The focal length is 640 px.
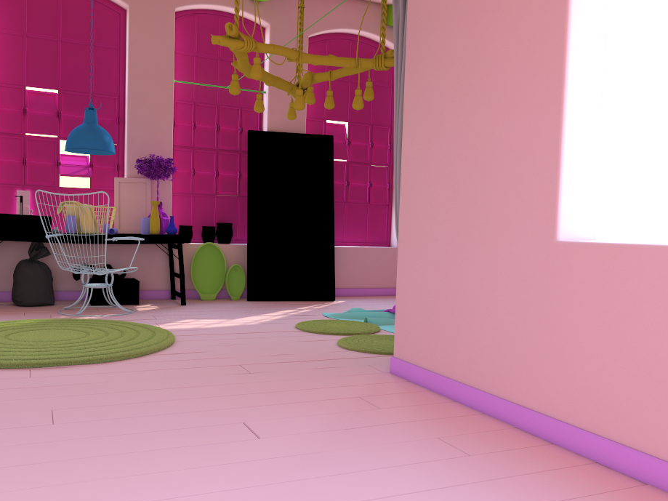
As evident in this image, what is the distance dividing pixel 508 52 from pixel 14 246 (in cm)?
613

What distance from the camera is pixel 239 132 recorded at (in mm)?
8582

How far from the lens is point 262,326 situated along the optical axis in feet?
19.9

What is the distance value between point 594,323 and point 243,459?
1.58 m

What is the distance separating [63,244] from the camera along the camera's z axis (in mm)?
7540

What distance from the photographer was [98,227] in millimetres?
7311

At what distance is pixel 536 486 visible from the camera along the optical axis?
2.42 m

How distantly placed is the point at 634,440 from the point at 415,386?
1.54 m

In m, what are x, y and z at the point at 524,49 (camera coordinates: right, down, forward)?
(0.93, -0.98, 3.19)

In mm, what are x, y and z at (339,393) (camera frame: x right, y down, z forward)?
(33, 824, 3690)

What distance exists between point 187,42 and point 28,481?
6.95 m

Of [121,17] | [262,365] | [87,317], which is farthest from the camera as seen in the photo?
[121,17]

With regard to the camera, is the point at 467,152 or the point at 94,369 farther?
the point at 94,369

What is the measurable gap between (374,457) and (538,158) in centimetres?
159

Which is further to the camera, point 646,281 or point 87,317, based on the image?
point 87,317

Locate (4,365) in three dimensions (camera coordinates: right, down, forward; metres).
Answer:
(-2.08, 0.72, 4.03)

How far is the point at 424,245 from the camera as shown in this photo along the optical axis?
397 centimetres

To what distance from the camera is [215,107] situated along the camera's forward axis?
8.45m

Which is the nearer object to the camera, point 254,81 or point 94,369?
point 94,369

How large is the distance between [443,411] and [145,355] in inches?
89.5

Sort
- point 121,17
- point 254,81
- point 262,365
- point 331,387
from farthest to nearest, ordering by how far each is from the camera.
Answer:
point 254,81 → point 121,17 → point 262,365 → point 331,387

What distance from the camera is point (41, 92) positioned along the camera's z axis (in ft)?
25.1

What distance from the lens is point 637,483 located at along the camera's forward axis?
248cm
